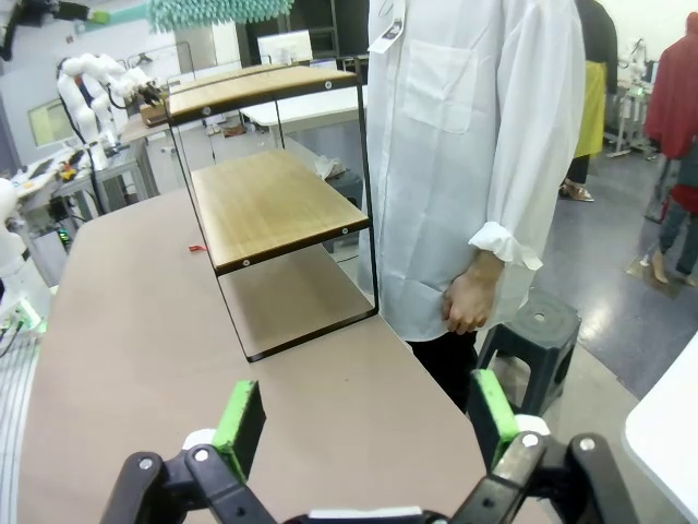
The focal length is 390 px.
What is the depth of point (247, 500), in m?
0.078
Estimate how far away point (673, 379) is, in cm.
39.9
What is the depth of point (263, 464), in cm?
39.8
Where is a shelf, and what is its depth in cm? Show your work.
Location: (268, 202)
Edge pixels: (200, 225), (327, 183)
Apparent size = √((327 - 200)² + (225 - 183)²) = 134 px
True size ≈ 20.0 cm
Depth = focal length × true size / apparent size = 390 × 20.0 / 134 = 58.2 cm
